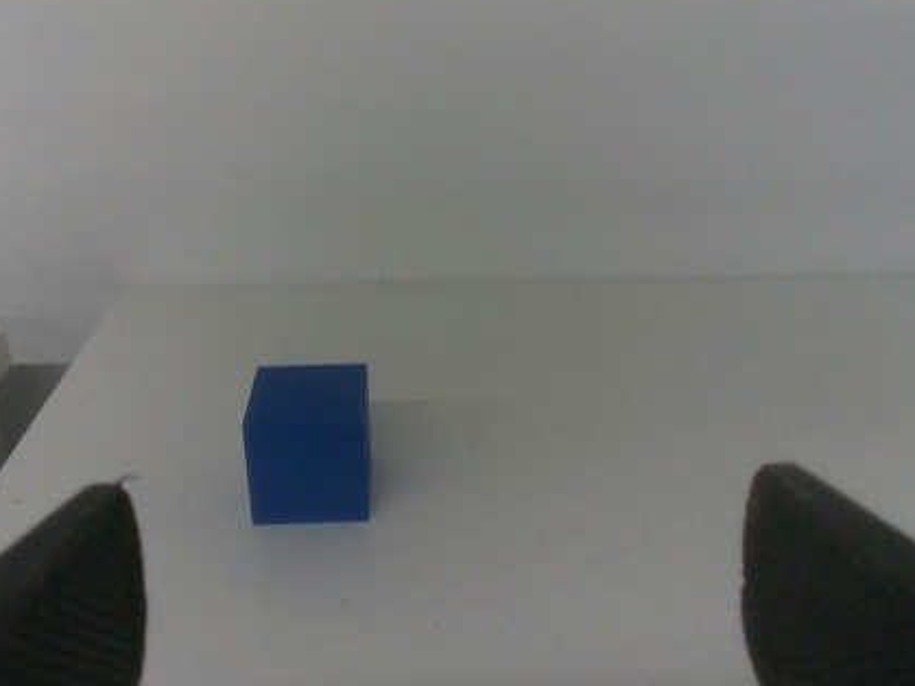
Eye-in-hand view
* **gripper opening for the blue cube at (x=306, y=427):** 0.050 m
